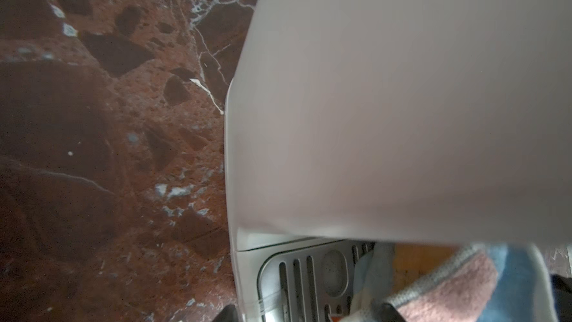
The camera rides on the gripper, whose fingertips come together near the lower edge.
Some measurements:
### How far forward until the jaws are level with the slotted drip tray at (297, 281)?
35 mm

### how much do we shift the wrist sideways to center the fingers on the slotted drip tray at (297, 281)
left: 7 mm

